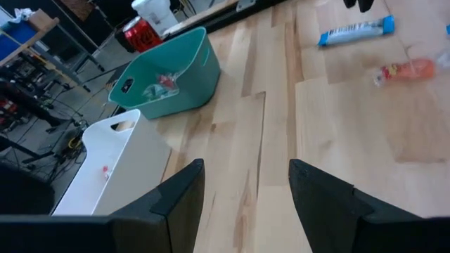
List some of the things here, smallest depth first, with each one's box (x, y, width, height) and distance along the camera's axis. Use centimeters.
- white plastic bin: [53, 110, 117, 105], 26.8 cm
- blue and white tube: [318, 15, 77, 31], 29.7 cm
- teal plastic bin: [109, 27, 111, 92], 46.4 cm
- red soda can: [122, 16, 40, 37], 52.6 cm

